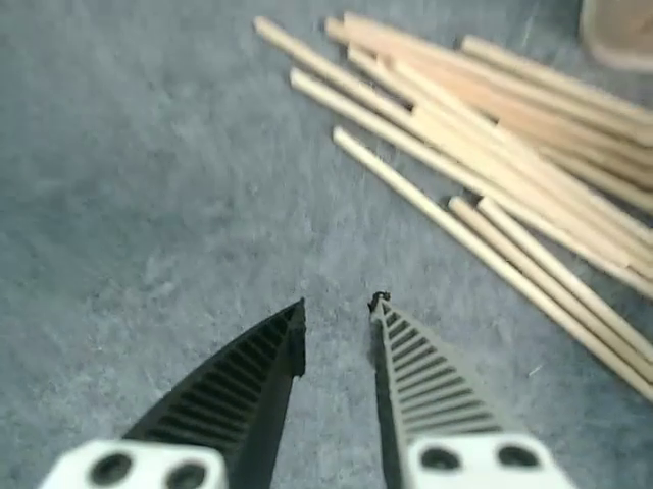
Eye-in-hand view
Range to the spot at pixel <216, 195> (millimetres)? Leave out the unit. 213
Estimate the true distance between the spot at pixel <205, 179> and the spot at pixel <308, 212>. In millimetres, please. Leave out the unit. 50
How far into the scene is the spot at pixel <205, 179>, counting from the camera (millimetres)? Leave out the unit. 213
